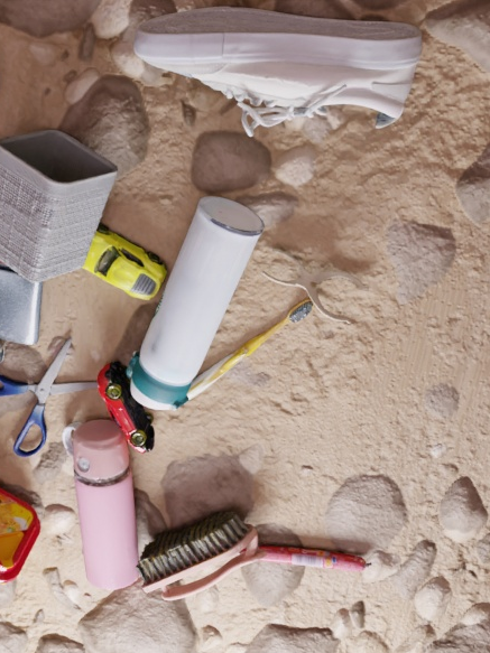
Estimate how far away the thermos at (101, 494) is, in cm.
117.4
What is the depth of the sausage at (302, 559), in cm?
117.4
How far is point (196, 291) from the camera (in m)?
0.990
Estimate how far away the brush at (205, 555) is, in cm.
117.7
